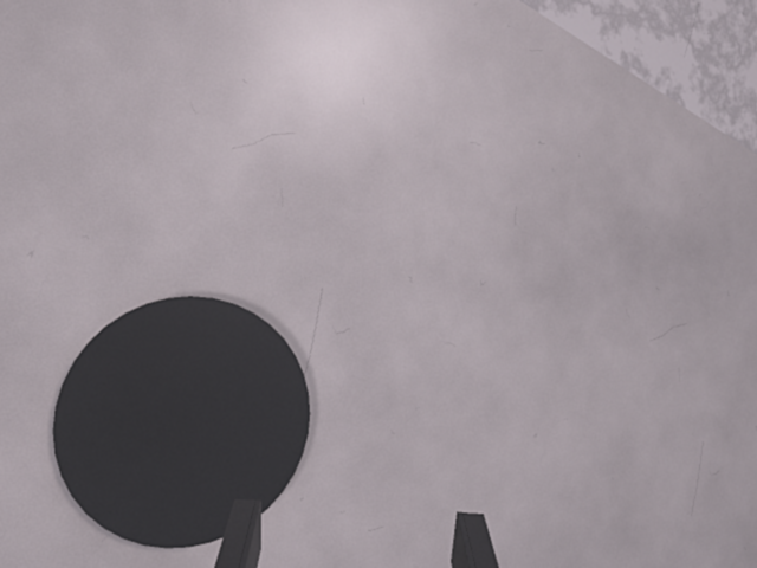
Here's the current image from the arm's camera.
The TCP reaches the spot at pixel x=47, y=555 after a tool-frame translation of 12.0cm to the left, 8.2cm down and 8.0cm forward.
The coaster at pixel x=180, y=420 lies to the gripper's left.
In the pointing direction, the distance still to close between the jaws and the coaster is 11.0cm.
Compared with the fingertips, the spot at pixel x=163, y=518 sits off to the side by 7.9cm to the left.
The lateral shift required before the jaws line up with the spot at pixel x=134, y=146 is 9.2cm to the left.
